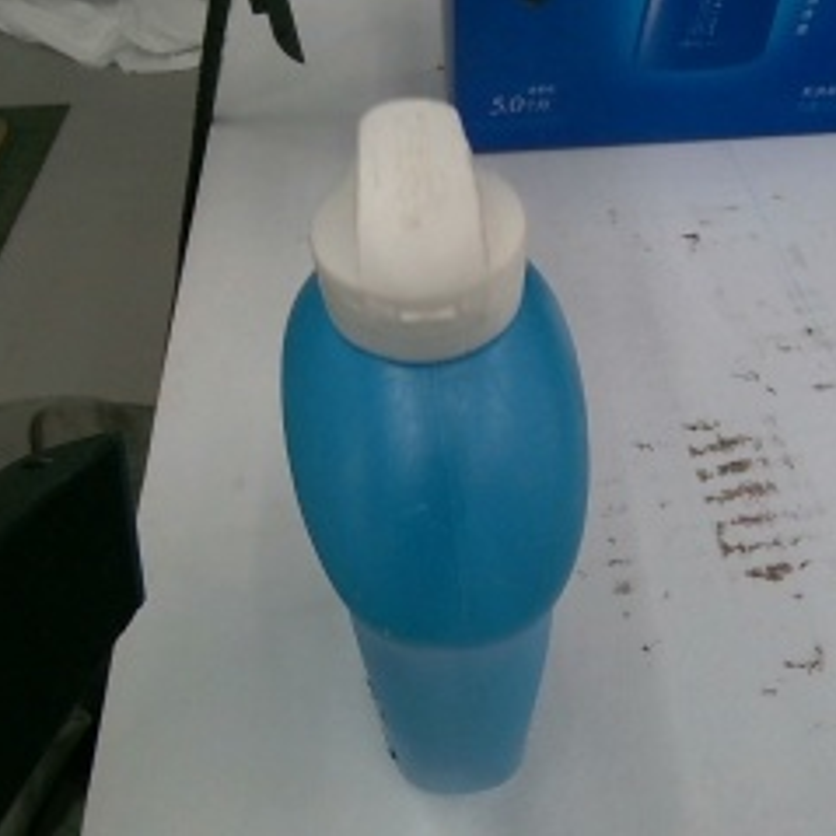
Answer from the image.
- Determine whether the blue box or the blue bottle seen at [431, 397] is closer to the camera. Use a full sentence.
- When the blue box and the blue bottle seen at [431, 397] are compared by distance to the camera, the closer is the blue bottle.
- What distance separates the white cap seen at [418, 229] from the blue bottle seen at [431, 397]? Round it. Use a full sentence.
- The distance from the white cap seen at [418, 229] to the blue bottle seen at [431, 397] is 1in.
